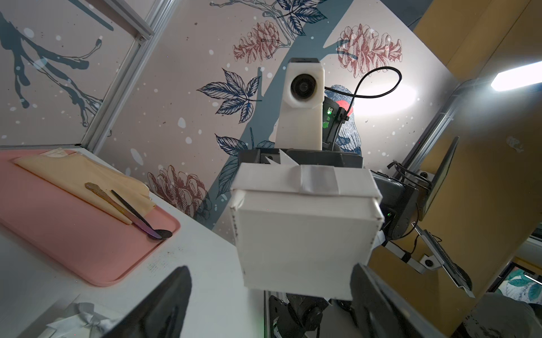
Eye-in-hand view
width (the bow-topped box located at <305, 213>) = 7cm
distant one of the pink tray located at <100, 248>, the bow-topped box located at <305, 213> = the pink tray
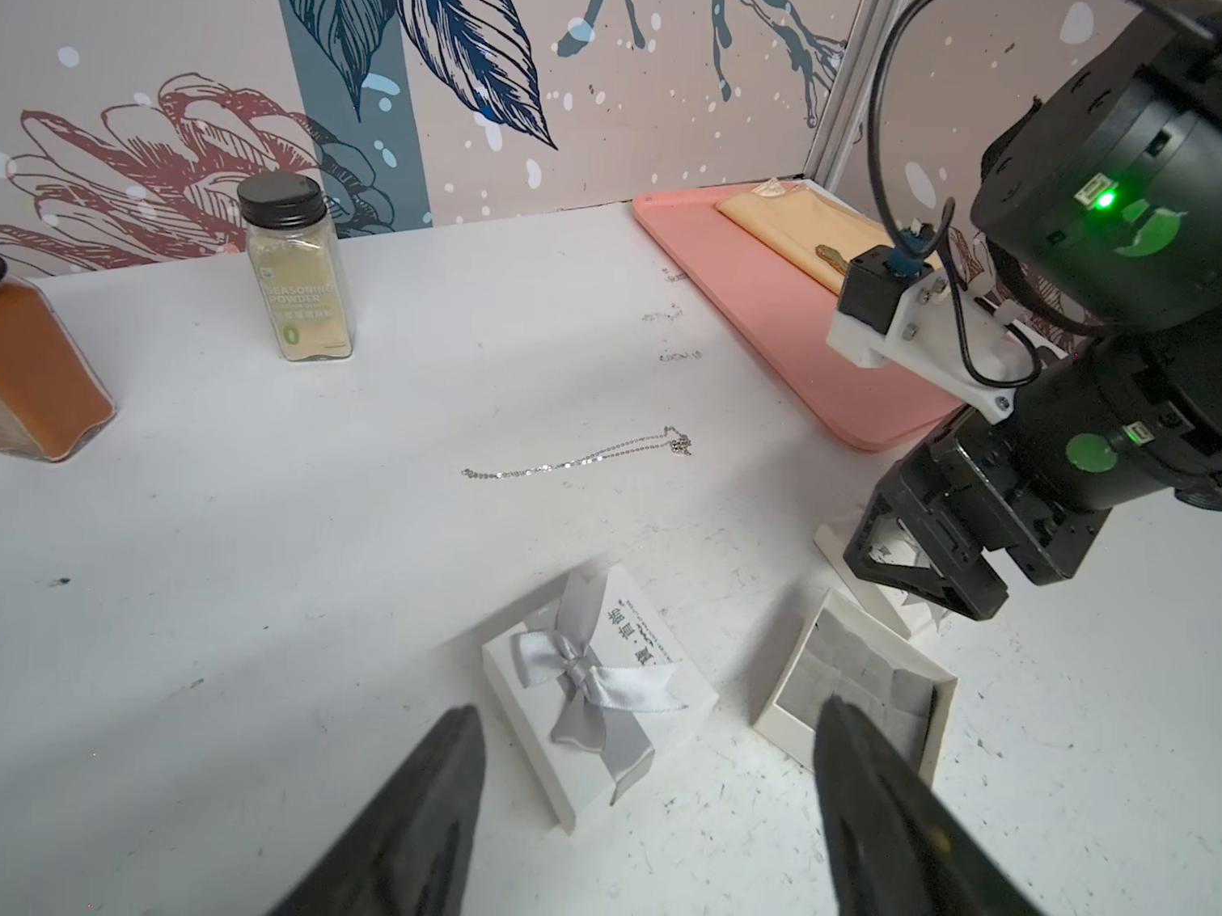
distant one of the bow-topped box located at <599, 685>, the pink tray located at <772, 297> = the pink tray
